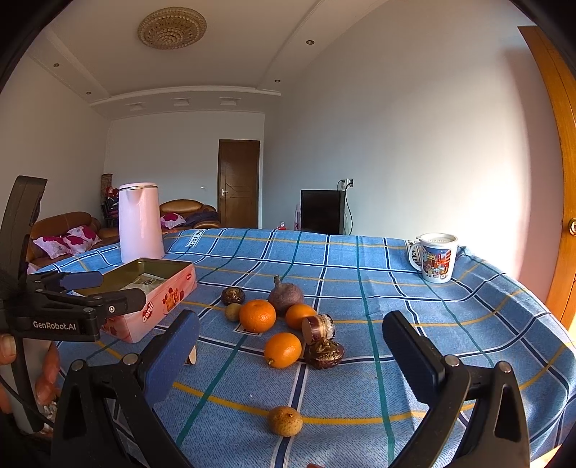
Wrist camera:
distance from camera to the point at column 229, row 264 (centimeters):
52.0
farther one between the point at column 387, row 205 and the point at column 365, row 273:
point at column 387, row 205
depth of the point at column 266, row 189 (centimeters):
429.0
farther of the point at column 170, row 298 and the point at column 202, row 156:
point at column 202, row 156
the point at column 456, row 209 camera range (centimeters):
96.2
